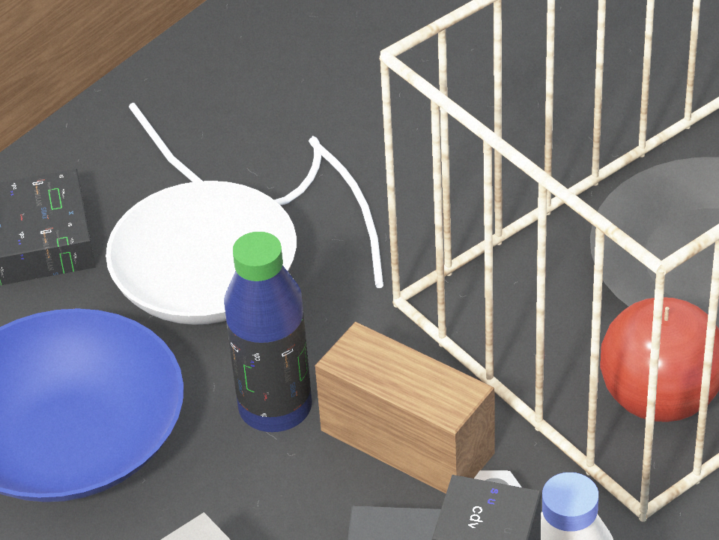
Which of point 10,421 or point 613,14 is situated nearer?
point 10,421

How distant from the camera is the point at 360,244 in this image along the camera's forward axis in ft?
4.97

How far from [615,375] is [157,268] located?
34.1 cm

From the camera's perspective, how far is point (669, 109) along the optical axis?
159.8cm

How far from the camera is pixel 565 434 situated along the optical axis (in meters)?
1.39

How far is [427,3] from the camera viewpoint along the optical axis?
1.70m

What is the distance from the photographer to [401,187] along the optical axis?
5.098 ft

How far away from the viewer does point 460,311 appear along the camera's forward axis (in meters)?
1.47

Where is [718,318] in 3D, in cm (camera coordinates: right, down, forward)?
(23.8, 3.2, 143.5)

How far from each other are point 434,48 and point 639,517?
1.560 feet

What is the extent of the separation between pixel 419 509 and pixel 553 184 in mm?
219

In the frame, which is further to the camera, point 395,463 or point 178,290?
point 178,290

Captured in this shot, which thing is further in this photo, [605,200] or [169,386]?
[605,200]

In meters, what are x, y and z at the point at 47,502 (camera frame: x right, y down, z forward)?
(-0.193, 0.143, 1.337)

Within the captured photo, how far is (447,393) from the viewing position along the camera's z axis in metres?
1.33

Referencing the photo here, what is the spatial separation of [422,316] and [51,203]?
278 millimetres

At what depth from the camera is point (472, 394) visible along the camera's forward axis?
4.351ft
